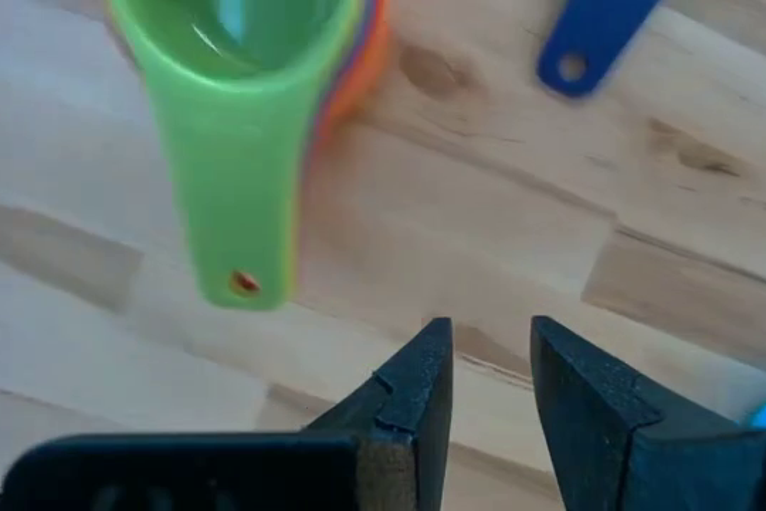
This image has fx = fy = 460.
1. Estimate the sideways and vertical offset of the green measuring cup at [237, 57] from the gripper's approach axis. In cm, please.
left: 7.7 / up: 6.4
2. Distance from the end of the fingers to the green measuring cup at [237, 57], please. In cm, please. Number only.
11.6
